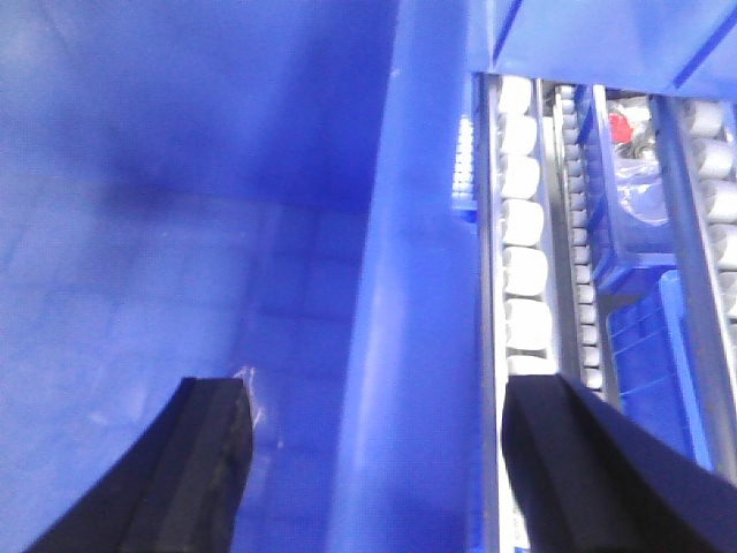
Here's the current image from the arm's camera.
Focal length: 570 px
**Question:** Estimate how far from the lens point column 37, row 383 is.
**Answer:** 27 centimeters

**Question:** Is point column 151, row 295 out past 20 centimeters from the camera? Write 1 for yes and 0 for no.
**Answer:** 1

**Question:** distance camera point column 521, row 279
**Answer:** 37 centimeters

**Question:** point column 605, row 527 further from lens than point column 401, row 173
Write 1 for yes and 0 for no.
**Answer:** 0

